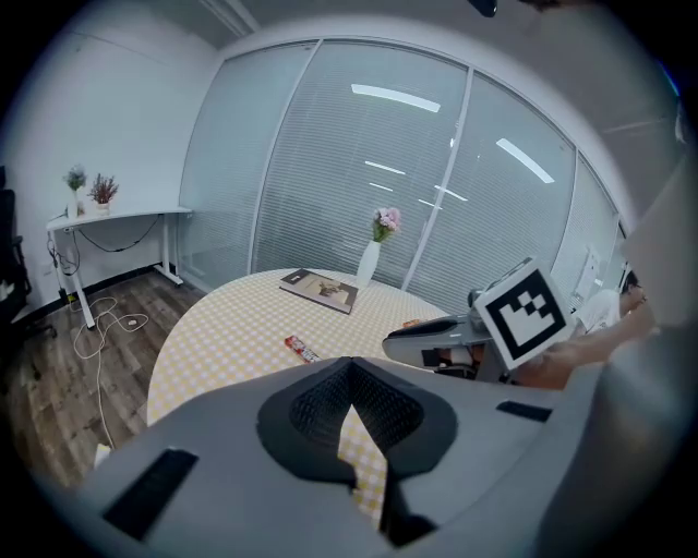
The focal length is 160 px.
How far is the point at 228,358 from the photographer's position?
22.9 cm

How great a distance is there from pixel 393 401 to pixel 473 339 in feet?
0.347

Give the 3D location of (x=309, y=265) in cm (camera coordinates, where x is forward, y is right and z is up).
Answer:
(106.7, -26.4, 8.7)

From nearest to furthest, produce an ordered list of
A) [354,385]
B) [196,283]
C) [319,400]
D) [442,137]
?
[319,400] → [354,385] → [442,137] → [196,283]

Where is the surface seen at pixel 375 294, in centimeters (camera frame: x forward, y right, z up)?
(70.3, 11.5, -7.0)

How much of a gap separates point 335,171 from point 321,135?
263 mm

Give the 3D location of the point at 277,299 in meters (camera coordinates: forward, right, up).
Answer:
(0.445, -0.203, -0.059)

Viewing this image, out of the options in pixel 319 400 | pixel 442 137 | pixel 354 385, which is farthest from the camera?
pixel 442 137

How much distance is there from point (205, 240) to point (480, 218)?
206.6cm

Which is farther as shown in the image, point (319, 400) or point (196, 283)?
point (196, 283)

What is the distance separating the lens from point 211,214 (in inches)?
42.25

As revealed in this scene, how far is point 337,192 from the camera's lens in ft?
2.971

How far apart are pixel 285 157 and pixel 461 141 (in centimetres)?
108.9

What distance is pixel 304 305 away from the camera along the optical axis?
46.3 centimetres

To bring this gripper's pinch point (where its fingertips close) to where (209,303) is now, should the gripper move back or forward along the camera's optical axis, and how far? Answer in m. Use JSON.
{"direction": "forward", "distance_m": 0.215}

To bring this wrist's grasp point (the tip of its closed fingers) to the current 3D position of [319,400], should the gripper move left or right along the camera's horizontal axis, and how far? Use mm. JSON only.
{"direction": "left", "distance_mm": 22}

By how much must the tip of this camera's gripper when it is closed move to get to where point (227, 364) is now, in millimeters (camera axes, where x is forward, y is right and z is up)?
(108, -209, -89)

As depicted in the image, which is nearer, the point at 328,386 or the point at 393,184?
the point at 328,386

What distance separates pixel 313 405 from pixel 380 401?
0.033m

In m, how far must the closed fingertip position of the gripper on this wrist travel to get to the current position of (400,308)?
0.569

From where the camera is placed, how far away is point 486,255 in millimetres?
848

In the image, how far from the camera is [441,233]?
87.0cm

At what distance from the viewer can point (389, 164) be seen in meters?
0.812

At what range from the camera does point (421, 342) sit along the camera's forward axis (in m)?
0.156

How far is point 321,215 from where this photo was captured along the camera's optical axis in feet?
3.151

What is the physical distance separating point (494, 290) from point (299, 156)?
46.00 inches

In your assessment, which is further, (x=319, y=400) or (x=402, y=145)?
(x=402, y=145)
